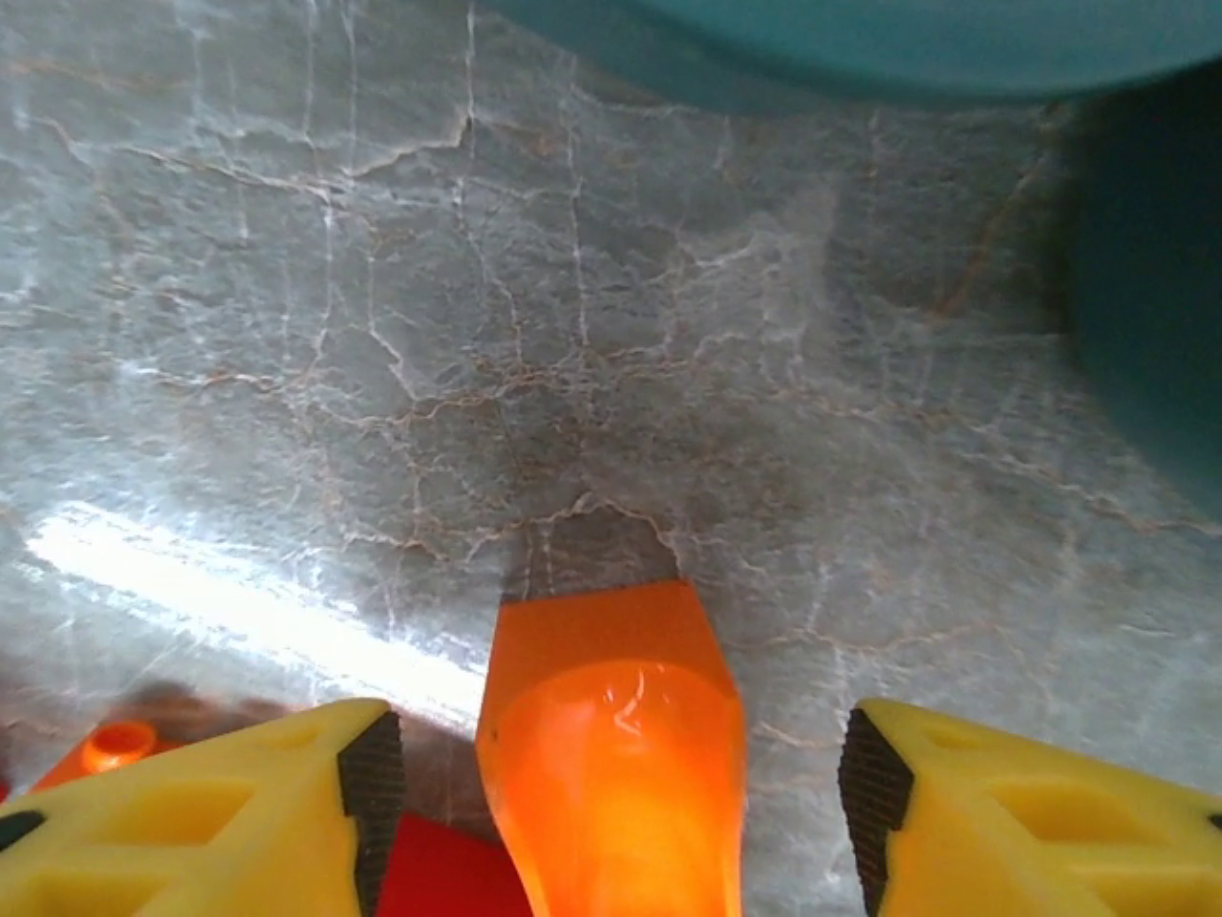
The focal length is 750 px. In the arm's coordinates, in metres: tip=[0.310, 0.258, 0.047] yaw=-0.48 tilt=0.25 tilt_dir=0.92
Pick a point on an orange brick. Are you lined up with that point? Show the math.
Orange brick: at (611, 755)
Where the gripper would land: (621, 733)
Error right in the picture ~ -0.001 m
Error up in the picture ~ -0.003 m
Picture right, in the arm's axes = (cos(yaw), sin(yaw)) = (cos(-0.48), sin(-0.48)) = (0.887, -0.462)
Picture up, in the arm's axes = (-sin(yaw), cos(yaw)) = (0.462, 0.887)
Move = error right * picture right + error up * picture up = -0.001 * (0.887, -0.462) + (-0.003) * (0.462, 0.887) = (-0.002, -0.002) m
New position = tip + move = (0.310, 0.258) + (-0.002, -0.002) = (0.308, 0.256) m
Distance to move = sqrt((-0.002)**2 + (-0.002)**2) = 0.003 m
Lined up (within 0.02 m)? 0.003 < 0.02, so yes
